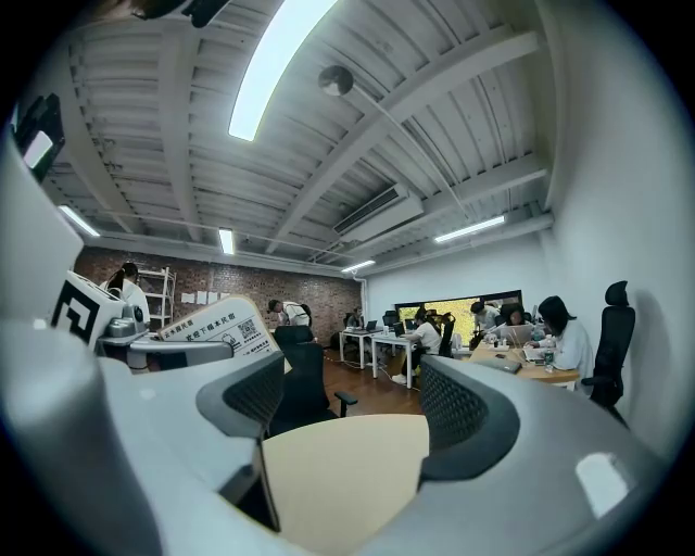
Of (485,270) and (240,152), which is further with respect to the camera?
(485,270)

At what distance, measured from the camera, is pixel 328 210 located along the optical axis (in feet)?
8.752

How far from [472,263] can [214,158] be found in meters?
4.922

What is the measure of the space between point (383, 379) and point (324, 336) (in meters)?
2.650

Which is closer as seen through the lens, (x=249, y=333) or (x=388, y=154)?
(x=249, y=333)

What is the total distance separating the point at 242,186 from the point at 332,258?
116.66 inches

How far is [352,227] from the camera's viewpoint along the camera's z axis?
2.703 metres

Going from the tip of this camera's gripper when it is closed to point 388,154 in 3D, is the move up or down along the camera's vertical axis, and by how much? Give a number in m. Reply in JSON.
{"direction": "up", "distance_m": 1.446}

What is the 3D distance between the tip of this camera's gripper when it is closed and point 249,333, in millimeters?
127

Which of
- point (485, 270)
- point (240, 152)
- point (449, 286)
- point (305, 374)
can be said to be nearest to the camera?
point (305, 374)

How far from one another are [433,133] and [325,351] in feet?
16.645

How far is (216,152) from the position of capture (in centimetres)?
128.6

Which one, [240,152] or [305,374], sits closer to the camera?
[305,374]

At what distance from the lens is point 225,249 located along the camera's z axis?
8.320ft

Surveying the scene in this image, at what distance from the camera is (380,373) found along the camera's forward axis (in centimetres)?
276.9

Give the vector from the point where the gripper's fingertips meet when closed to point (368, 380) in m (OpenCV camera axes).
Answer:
(0.313, 1.676, 2.366)

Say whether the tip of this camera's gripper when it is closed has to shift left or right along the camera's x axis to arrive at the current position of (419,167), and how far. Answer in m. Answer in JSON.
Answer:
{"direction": "right", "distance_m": 0.881}

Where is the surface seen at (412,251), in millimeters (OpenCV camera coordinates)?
(1610, -665, 4114)

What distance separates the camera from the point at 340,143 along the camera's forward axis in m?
1.388

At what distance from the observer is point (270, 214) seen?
2648 millimetres

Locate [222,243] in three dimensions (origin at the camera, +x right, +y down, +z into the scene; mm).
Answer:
(-2132, -552, 2312)

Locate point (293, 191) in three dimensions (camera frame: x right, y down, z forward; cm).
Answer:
(-81.1, -122.6, 214.5)

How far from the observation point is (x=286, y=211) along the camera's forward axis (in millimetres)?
2564

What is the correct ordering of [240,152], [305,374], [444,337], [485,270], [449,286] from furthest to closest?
[449,286], [485,270], [444,337], [240,152], [305,374]

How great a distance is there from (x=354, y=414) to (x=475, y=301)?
3.459 metres

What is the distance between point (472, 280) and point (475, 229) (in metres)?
1.724

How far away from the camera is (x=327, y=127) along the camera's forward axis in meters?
1.268
